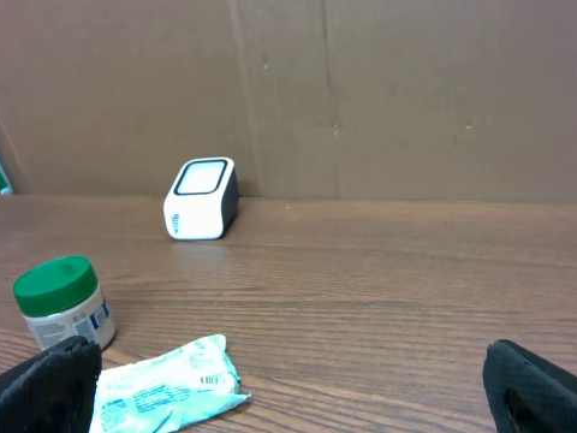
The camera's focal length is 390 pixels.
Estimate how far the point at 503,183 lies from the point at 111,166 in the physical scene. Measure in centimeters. 73.5 centimeters
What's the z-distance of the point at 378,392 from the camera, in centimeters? 30.1 centimeters
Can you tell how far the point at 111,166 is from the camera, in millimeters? 823 millimeters
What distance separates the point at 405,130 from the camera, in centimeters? 57.1 centimeters
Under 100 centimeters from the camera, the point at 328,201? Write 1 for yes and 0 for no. 1
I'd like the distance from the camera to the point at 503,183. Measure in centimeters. 55.3 centimeters
